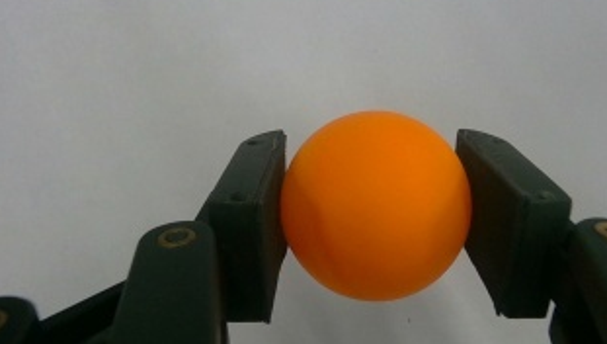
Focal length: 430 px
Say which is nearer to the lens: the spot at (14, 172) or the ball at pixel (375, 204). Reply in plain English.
Comparing the spot at (14, 172) with the ball at pixel (375, 204), the nearer to the camera is the ball at pixel (375, 204).
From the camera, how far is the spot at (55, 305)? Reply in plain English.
The spot at (55, 305) is at a depth of 17.0cm.
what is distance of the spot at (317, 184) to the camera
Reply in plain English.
The estimated depth of the spot at (317, 184) from the camera is 8.8cm.
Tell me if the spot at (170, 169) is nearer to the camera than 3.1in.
No.
